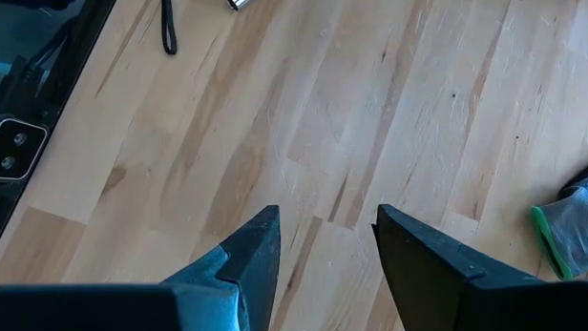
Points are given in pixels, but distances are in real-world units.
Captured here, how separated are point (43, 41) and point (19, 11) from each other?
0.095 feet

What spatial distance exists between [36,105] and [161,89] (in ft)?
0.291

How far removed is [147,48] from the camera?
27.0 centimetres

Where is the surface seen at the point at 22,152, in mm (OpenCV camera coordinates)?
(-197, -10, 227)

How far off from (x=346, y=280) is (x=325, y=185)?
9.3cm

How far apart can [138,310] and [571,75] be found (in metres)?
0.482

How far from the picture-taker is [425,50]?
1.045 ft

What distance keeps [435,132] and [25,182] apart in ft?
1.214

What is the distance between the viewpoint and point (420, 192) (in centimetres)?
31.0

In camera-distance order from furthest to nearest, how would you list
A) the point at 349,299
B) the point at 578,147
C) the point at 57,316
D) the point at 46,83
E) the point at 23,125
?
the point at 578,147
the point at 349,299
the point at 46,83
the point at 23,125
the point at 57,316

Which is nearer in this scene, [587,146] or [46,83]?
[46,83]

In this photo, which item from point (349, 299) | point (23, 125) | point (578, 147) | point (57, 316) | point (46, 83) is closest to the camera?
point (57, 316)

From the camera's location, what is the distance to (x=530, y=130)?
337 millimetres

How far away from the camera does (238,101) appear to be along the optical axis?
0.282 metres

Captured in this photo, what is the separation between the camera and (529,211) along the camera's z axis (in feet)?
1.090

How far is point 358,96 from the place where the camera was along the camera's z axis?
11.93 inches

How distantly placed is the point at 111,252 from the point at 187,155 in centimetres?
10.1

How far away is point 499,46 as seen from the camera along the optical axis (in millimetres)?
335

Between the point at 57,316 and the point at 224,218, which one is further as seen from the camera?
the point at 224,218

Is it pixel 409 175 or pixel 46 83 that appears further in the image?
pixel 409 175

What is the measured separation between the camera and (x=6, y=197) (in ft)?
0.805

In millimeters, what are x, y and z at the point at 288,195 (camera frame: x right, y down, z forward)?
(-5, 27, 287)

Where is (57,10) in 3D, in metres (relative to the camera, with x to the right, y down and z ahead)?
(-0.196, -0.129, 0.258)
